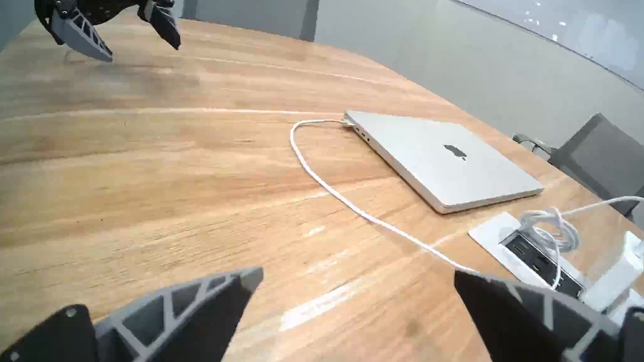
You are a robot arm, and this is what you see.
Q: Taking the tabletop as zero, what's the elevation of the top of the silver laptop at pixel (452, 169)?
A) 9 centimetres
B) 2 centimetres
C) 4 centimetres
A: B
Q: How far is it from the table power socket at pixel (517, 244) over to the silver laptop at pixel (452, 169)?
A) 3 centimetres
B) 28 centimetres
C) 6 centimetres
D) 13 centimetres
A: D
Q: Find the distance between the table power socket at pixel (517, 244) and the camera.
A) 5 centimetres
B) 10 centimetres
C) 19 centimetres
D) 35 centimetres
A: D
